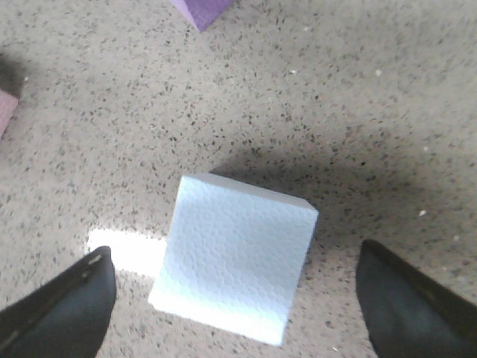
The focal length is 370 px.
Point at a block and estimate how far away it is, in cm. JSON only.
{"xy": [239, 239], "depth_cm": 14.7}
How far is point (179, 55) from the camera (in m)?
0.217
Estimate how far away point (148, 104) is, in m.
0.218
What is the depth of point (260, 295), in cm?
14.7
